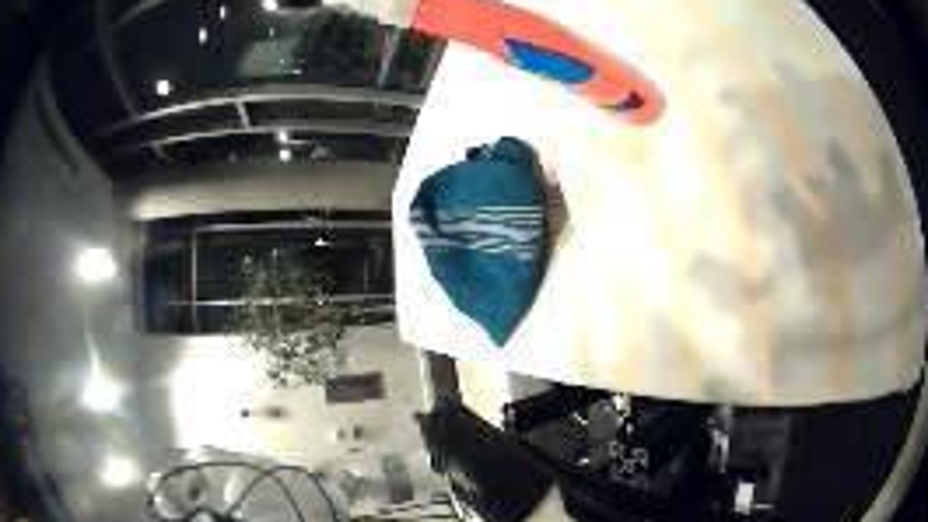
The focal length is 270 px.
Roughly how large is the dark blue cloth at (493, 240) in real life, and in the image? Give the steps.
Actual span ≈ 22.8 cm
Opposite edges: (464, 164), (522, 314)
Apparent span = √((522 - 464)² + (314 - 164)²) = 161 px
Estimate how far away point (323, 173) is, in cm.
245.3
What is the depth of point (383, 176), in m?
2.727
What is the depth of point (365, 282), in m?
3.279
